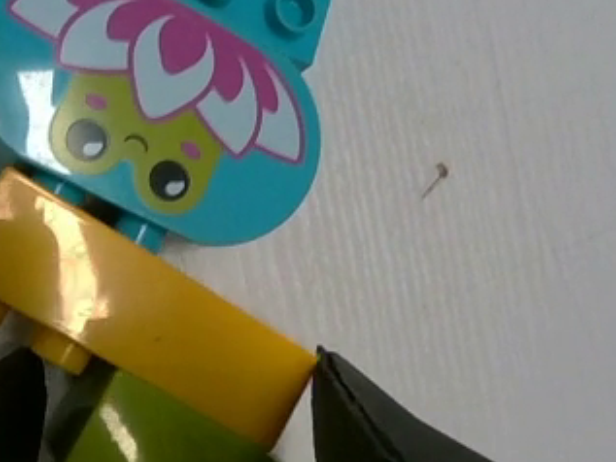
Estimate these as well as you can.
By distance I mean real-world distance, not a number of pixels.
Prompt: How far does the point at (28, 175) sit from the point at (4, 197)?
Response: The distance is about 0.2 in.

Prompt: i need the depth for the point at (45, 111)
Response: Estimated at 4.7 in.

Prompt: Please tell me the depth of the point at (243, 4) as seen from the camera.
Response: I'd say 5.8 in.

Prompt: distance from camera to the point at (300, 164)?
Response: 5.4 in from the camera.

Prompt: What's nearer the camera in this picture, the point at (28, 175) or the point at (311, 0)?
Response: The point at (28, 175) is closer.

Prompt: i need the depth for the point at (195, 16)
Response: The point at (195, 16) sits about 5.1 in away.

